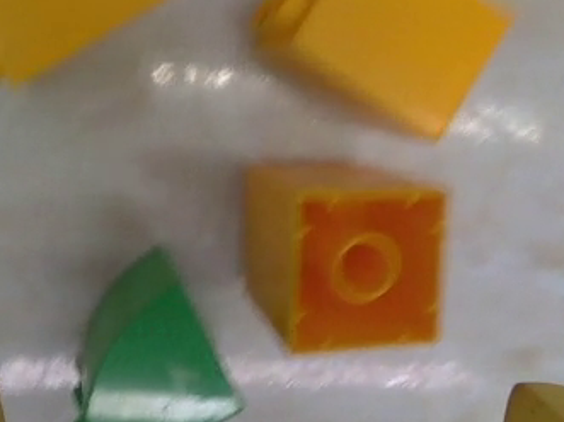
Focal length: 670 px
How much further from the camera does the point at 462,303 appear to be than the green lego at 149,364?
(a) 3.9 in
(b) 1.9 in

b

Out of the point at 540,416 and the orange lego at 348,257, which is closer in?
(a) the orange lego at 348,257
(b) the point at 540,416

b

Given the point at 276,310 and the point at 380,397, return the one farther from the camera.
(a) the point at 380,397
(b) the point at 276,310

a

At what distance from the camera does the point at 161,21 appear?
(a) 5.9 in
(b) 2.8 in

a

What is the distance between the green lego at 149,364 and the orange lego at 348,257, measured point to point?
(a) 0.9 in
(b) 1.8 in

b

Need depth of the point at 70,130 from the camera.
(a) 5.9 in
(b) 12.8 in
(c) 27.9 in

a

